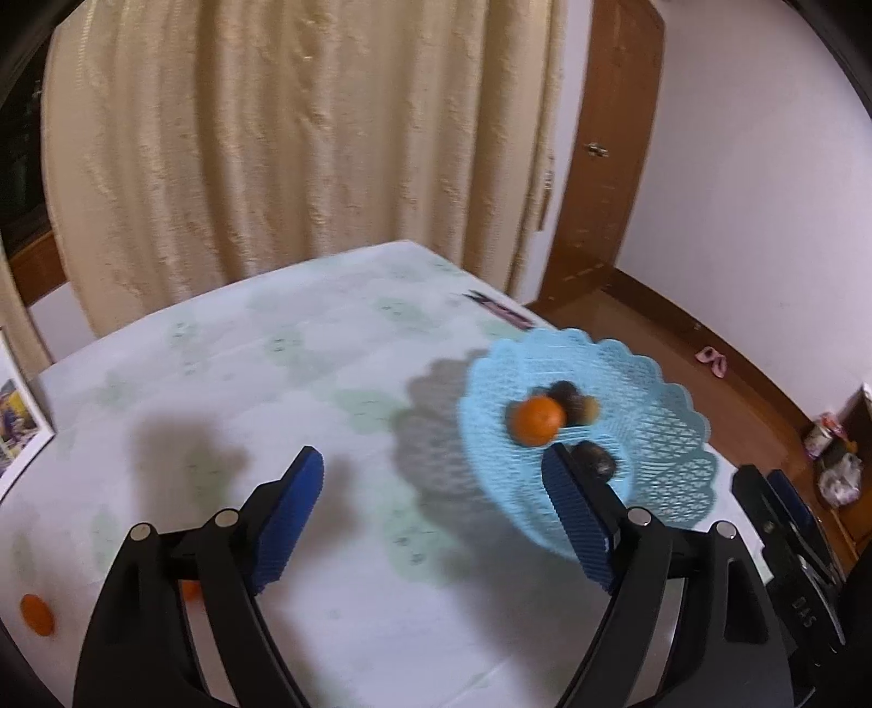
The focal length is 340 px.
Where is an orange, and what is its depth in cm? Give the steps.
Position in the image: (537, 419)
Edge pixels: (516, 441), (555, 401)
Span in pixels = sqrt((555 - 516)^2 + (441 - 401)^2) = 56 px
True span ≈ 4.3 cm
Distance = focal length * true span / span in pixels = 340 * 4.3 / 56 = 26.1 cm
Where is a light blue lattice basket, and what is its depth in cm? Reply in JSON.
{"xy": [649, 423], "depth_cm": 25.6}
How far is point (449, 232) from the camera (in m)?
0.822
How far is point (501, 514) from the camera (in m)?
0.212
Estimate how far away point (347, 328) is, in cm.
35.2
